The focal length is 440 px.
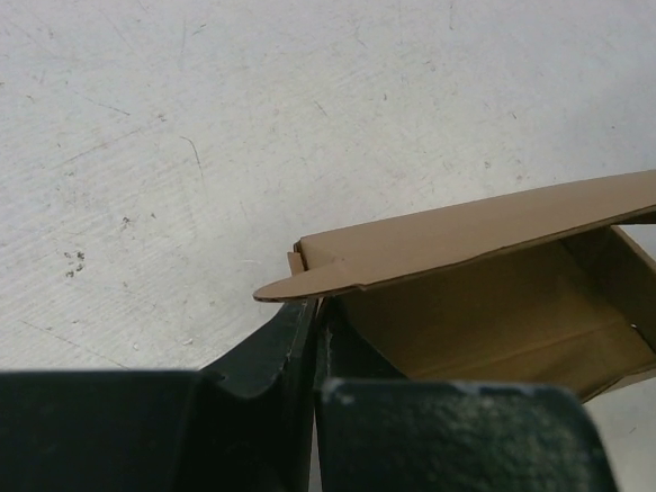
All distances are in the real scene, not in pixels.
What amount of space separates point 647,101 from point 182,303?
10.94 inches

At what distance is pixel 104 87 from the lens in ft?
0.72

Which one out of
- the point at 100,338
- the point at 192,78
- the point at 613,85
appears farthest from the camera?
the point at 613,85

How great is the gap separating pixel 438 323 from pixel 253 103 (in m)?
0.14

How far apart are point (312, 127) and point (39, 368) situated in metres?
0.16

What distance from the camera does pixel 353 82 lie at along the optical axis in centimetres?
23.6

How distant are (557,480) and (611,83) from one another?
0.29 meters

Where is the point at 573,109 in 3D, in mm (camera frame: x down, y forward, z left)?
(-77, 245, -138)

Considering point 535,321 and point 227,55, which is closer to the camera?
point 535,321

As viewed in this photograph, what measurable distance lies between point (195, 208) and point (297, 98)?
80mm

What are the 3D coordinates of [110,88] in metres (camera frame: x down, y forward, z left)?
(-0.078, 0.219, 0.108)

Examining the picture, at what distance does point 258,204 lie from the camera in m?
0.20

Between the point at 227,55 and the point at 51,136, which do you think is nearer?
the point at 51,136

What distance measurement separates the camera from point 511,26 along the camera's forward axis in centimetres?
26.6

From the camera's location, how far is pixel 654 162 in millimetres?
236

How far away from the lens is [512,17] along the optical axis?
26.9 centimetres

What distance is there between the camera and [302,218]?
20.3cm

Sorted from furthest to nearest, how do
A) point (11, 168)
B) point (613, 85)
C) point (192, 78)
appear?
point (613, 85), point (192, 78), point (11, 168)

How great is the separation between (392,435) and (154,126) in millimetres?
215

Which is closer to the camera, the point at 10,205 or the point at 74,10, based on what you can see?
the point at 10,205

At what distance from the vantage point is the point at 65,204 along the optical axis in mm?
194

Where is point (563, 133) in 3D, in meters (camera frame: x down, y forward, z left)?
(-0.061, 0.237, -0.128)

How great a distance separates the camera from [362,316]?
0.621 ft
